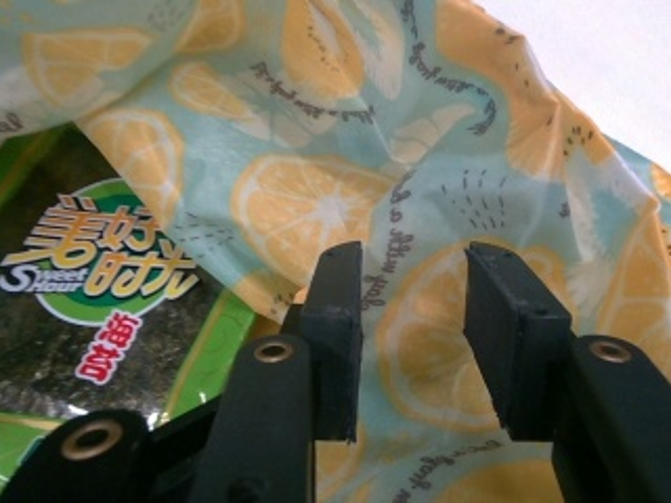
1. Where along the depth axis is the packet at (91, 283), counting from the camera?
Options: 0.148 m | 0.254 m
0.148 m
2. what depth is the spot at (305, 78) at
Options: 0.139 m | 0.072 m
0.139 m
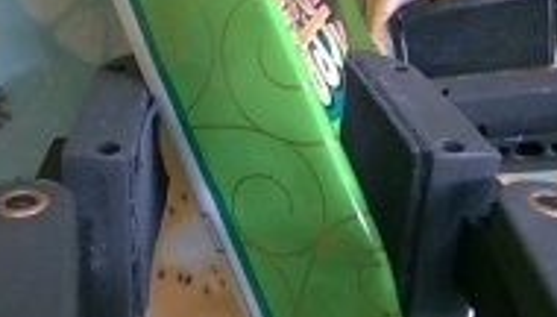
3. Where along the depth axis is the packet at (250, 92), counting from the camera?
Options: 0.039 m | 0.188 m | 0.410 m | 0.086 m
0.086 m
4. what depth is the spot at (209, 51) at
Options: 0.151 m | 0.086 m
0.086 m
